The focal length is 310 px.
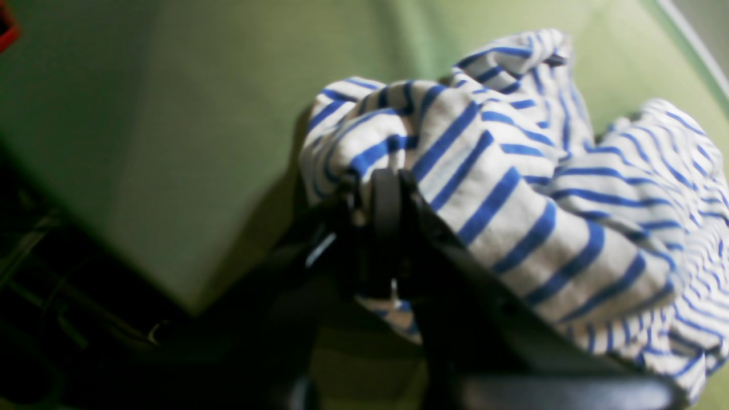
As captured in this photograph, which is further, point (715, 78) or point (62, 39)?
point (715, 78)

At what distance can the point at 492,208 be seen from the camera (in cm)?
14.5

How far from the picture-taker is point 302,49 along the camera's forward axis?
215mm

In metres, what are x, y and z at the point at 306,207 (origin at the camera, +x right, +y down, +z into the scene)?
(-0.038, 0.000, 0.182)

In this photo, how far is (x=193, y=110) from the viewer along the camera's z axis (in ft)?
0.584

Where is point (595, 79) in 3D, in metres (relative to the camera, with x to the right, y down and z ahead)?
(0.235, -0.135, 0.321)

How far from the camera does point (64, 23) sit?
168 mm

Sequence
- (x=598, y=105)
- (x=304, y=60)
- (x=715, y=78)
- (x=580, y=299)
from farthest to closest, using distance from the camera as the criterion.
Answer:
(x=715, y=78), (x=598, y=105), (x=304, y=60), (x=580, y=299)

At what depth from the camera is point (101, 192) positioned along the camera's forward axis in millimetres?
151

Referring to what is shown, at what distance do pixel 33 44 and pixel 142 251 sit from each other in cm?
12.9

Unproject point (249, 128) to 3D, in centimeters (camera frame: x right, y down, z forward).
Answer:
(-7.3, -4.8, 18.6)

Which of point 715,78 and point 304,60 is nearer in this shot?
point 304,60

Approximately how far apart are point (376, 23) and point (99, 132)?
0.659 feet

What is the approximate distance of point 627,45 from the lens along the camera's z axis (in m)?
0.365

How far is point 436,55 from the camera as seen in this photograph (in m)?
0.256

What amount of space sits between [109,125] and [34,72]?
46mm

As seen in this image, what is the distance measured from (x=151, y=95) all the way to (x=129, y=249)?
0.286ft

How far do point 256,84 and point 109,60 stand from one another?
78 millimetres

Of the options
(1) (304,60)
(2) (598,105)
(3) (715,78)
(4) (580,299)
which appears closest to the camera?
(4) (580,299)

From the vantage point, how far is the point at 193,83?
18.3 cm

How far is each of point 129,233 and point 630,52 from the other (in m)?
0.517

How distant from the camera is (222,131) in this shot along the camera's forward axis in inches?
7.09
